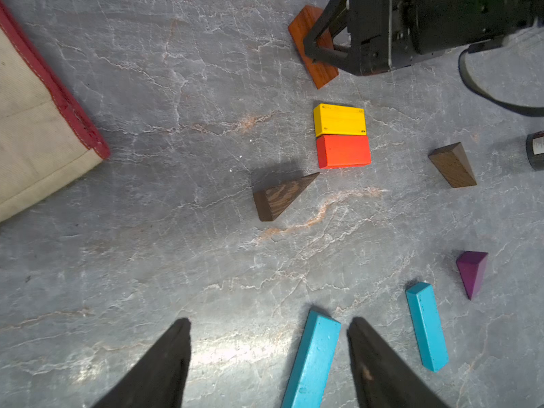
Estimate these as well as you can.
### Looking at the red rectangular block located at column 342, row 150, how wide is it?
About 3.2 cm

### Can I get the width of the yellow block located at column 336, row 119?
About 2.9 cm

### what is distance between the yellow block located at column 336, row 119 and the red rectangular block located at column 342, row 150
About 3.1 cm

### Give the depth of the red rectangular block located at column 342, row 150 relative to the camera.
About 24.0 cm

